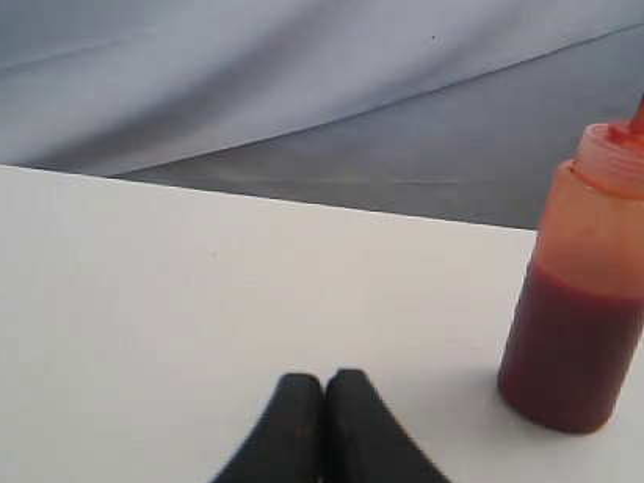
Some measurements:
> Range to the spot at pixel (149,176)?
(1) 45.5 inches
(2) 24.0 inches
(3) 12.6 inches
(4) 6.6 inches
1
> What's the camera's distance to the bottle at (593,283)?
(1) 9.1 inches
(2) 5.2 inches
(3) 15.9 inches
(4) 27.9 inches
3
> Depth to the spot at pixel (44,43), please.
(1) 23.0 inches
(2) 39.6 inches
2
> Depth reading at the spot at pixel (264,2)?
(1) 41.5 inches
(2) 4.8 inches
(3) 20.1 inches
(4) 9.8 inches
1
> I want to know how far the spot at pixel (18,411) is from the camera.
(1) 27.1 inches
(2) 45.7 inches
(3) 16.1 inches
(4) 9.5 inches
3
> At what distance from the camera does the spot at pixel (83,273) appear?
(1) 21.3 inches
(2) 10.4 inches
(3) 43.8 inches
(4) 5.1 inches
1
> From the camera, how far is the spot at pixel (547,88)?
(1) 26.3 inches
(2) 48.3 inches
2
